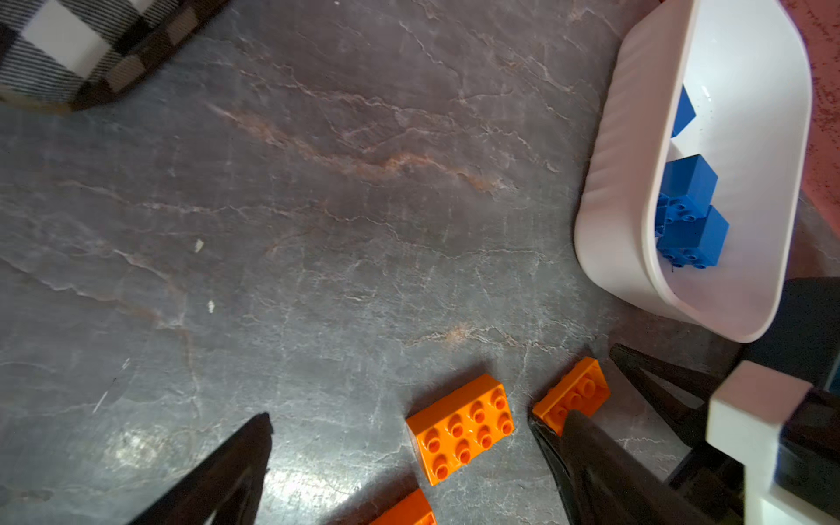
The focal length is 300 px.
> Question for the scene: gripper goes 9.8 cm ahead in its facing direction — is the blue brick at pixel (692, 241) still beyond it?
Yes
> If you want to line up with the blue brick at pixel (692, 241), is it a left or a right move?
The blue brick at pixel (692, 241)? right.
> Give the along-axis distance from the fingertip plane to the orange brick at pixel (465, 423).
Approx. 5.8 cm.
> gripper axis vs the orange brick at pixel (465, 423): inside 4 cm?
No
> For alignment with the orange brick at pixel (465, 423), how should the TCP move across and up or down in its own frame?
Move 3.1 cm to the right and 7.7 cm down.
